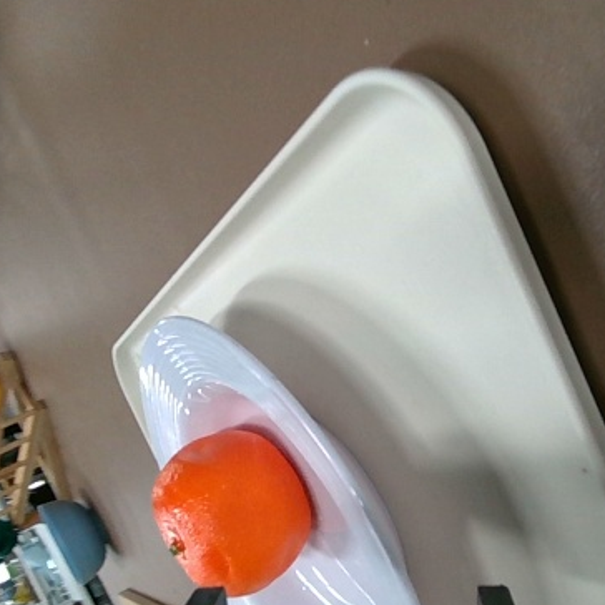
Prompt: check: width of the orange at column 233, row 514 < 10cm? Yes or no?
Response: Yes.

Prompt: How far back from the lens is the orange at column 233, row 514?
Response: Roughly 26.9cm.

